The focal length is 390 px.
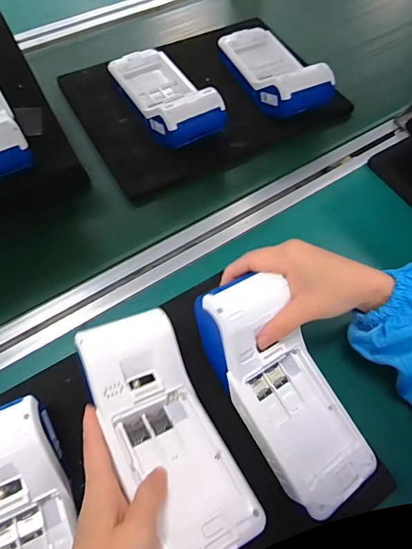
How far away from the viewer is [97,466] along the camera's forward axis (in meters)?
0.27

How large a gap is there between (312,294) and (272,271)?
3.8 cm

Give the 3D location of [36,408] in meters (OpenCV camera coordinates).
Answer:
(-0.130, 0.102, 0.299)

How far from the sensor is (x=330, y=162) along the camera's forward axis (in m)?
0.52

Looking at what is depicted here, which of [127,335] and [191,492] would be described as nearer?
[191,492]

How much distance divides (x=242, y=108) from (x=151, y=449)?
0.47 meters

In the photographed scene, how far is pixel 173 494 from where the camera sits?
0.909ft

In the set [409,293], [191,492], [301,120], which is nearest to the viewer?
[191,492]

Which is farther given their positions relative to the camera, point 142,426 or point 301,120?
point 301,120

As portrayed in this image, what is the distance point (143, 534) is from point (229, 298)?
161 millimetres

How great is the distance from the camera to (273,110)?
528mm

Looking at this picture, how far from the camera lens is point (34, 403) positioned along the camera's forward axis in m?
0.30

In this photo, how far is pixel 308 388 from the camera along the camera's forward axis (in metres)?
0.34

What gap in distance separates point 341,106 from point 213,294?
0.41 meters

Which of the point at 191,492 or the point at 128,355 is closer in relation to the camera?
the point at 191,492

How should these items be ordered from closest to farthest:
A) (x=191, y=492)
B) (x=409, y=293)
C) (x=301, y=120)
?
(x=191, y=492)
(x=409, y=293)
(x=301, y=120)

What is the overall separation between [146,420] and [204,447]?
0.166ft

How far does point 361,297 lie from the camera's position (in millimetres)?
318

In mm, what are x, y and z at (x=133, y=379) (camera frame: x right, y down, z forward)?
(-59, 86, 319)

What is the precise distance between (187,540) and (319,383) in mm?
161

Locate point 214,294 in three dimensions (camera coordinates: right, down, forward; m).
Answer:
(0.007, 0.016, 0.307)

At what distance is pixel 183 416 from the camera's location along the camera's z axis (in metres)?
0.32

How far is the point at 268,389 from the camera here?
1.095 feet
